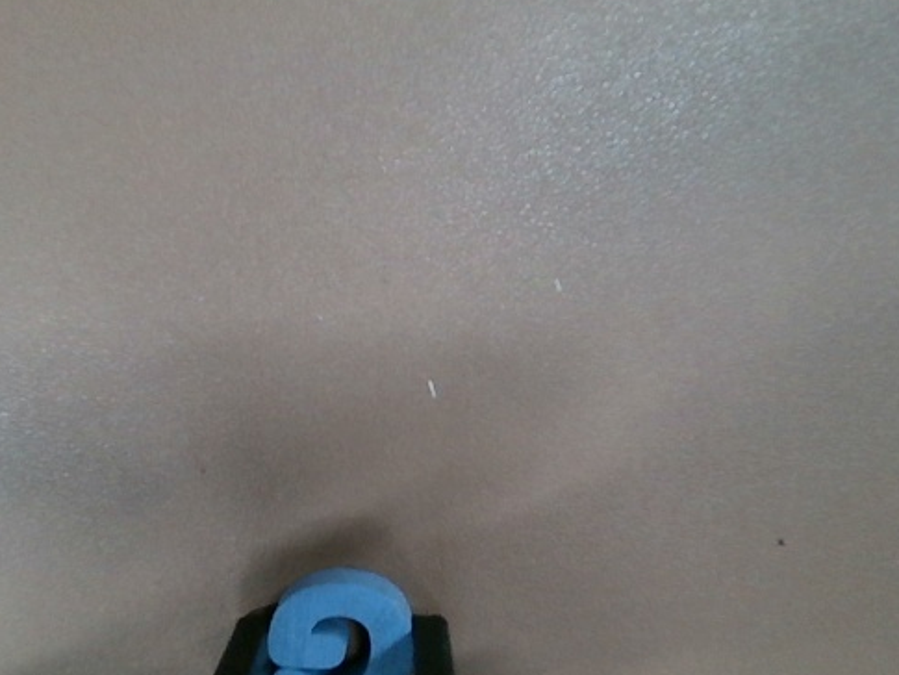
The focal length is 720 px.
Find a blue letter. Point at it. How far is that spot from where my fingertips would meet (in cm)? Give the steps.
Where the fingertips would meet: at (340, 655), depth ≈ 16.4 cm
Blue letter: at (334, 644), depth ≈ 14.9 cm
Forward = object depth − fingertip depth = 14.9 − 16.4 = -1.5 cm
Right of the fingertips ≈ 0.0 cm
Down from the fingertips ≈ -0.8 cm
Distance = √(forward² + right² + down²) = √((-1.5)² + 0.0² + (-0.8)²) = 1.7 cm
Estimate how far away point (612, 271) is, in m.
0.145
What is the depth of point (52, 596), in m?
0.156
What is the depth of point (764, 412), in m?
0.149
